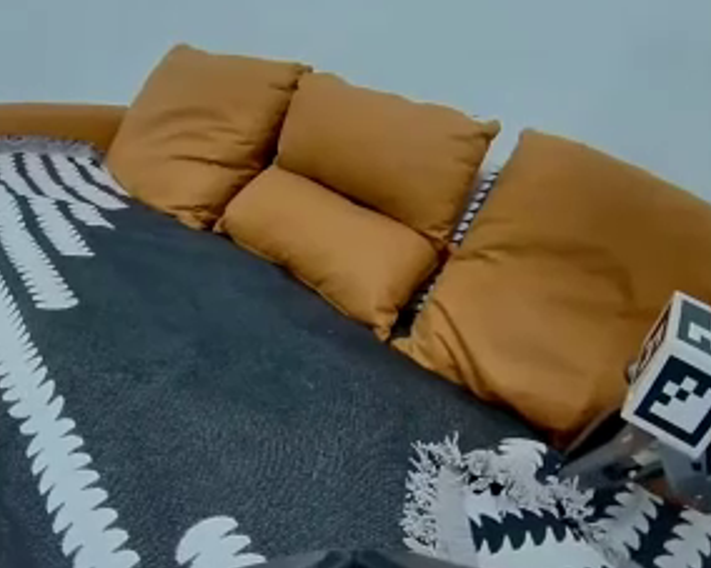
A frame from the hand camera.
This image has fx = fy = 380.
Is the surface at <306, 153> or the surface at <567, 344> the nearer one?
Of the surface at <306, 153> and the surface at <567, 344>, the one in front from the camera's view is the surface at <567, 344>.
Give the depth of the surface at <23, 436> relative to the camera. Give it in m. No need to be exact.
Looking through the camera, the surface at <23, 436> is about 0.22 m away.
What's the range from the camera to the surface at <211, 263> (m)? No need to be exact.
The camera is separated from the surface at <211, 263> by 0.52 m.
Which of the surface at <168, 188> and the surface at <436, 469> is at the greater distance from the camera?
Between the surface at <168, 188> and the surface at <436, 469>, the object deeper in the scene is the surface at <168, 188>.
